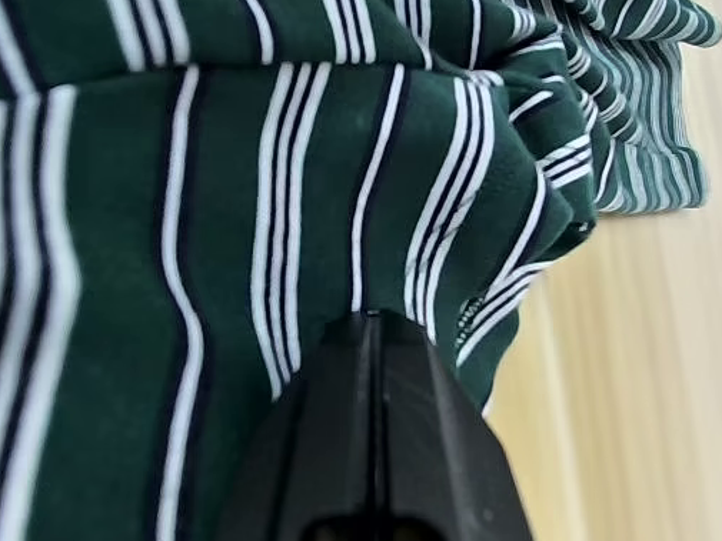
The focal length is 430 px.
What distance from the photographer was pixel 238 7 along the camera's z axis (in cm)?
8.2

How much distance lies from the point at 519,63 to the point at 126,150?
0.12 meters

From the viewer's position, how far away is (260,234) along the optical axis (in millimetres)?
87

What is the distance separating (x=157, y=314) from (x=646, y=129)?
275mm

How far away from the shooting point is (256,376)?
0.09 metres

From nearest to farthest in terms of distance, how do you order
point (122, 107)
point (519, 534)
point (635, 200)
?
1. point (519, 534)
2. point (122, 107)
3. point (635, 200)

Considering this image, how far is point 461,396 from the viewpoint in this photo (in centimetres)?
7.0

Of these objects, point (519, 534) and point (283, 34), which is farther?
point (283, 34)

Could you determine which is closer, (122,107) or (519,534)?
(519,534)

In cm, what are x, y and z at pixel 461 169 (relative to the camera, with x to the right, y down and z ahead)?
(2.5, -2.5, 11.1)

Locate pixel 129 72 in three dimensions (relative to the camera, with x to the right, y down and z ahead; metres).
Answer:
(-0.041, -0.035, 0.077)

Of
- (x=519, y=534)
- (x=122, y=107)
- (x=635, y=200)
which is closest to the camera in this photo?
(x=519, y=534)

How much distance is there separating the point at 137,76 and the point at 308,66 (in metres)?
0.03

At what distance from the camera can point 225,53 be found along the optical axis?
0.272 feet

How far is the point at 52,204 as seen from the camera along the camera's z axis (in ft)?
0.22

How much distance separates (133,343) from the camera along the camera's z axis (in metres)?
0.07

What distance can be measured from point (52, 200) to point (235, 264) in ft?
0.10

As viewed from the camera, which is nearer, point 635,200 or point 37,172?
point 37,172

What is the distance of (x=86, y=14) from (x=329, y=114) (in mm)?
46

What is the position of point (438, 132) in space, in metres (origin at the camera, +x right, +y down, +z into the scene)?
(0.018, -0.033, 0.107)

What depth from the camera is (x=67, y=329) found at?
6.6 centimetres

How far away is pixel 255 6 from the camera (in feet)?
0.28
